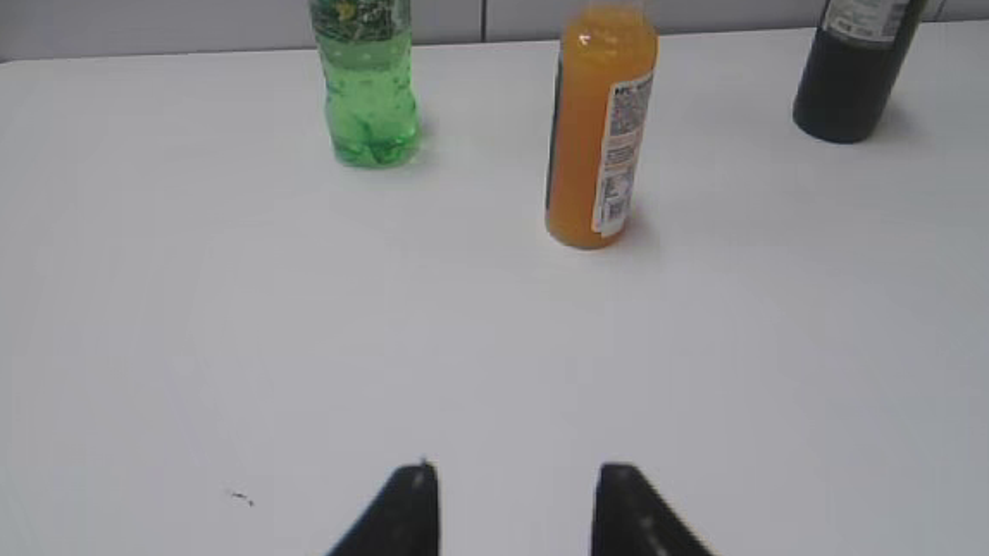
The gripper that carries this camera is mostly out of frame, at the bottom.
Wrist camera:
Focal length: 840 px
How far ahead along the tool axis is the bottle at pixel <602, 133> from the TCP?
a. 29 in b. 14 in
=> b.
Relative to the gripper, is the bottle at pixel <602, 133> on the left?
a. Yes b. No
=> b.
